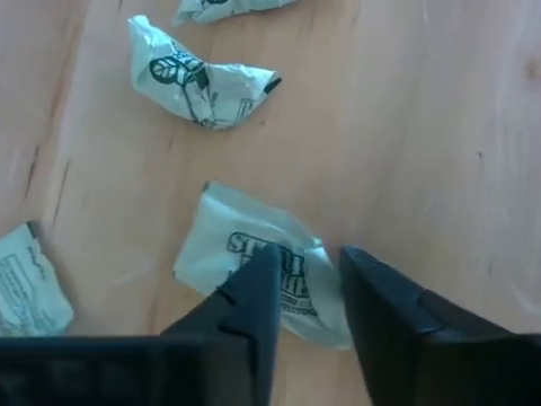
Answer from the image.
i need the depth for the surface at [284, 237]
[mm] 106
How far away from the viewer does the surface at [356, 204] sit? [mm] 108
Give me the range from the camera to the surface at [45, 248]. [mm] 124
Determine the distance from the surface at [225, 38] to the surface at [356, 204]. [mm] 66
